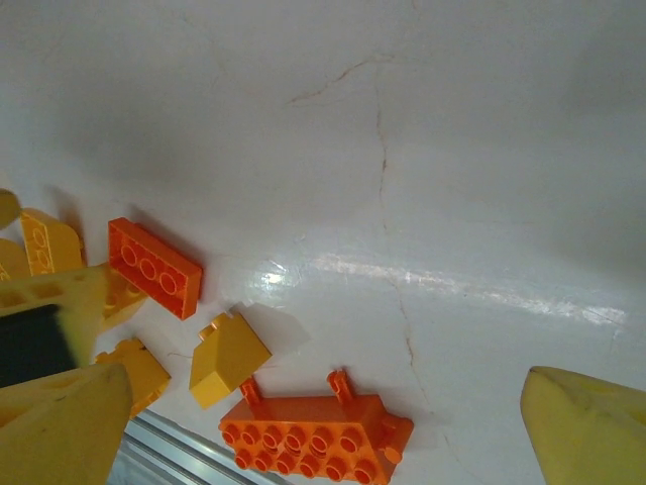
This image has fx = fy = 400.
The orange brick located at (144, 260) - right of the hand or not?
no
How far does the arm still need to advance before the fingertips are even with the orange brick located at (144, 260)?
It's 120mm.
